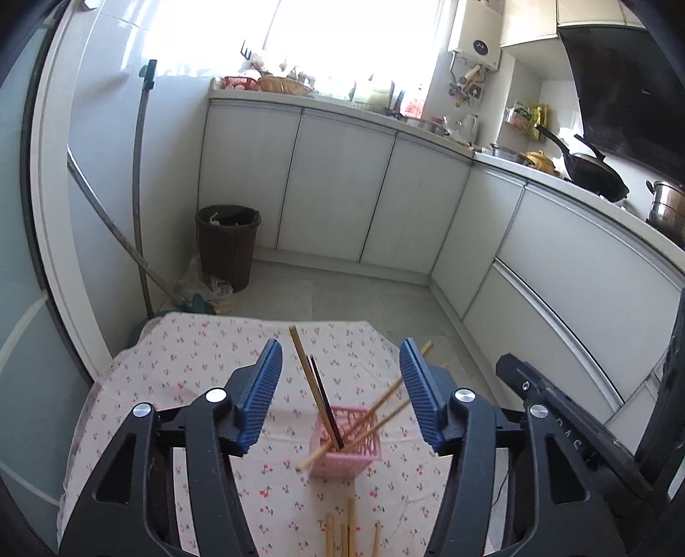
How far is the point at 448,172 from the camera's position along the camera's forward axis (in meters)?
1.100

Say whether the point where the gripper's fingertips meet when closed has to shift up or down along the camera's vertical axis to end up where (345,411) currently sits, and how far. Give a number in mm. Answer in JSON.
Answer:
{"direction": "down", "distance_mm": 135}

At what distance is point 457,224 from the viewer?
118.9 centimetres

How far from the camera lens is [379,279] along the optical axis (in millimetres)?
1396

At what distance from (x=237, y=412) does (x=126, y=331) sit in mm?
782

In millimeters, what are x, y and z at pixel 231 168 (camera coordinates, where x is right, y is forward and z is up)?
(-472, 987, 474)

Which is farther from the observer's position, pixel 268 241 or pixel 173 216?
pixel 268 241

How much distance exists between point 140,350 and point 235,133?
91.0 cm

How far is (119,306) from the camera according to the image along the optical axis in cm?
53.0

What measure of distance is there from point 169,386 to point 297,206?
0.927m

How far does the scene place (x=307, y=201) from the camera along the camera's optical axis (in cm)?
111.4

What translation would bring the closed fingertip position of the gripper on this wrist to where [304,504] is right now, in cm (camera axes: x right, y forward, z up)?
(-5.1, 12.4, -26.6)

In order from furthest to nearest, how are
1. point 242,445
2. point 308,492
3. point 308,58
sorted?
point 308,58, point 308,492, point 242,445

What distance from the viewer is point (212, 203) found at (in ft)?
3.460

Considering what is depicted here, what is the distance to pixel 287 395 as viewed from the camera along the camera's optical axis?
15.92 inches

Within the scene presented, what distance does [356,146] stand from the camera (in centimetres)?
100.7

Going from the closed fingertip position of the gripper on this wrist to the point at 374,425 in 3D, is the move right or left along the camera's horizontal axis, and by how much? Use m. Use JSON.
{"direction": "right", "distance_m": 0.041}

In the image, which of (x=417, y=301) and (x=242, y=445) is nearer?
(x=242, y=445)

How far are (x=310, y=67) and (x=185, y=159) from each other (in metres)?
1.037

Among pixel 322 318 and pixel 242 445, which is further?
pixel 322 318

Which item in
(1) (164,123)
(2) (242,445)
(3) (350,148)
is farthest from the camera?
(3) (350,148)

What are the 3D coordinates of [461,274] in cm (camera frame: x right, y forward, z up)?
(54.6, 112.8, 2.5)

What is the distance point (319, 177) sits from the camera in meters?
1.063

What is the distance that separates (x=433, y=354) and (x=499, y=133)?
1325mm

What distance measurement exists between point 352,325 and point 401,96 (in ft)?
4.739

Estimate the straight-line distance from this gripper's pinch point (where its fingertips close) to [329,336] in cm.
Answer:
43.5

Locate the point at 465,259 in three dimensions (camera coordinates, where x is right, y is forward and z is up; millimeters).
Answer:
(559, 1107, 91)
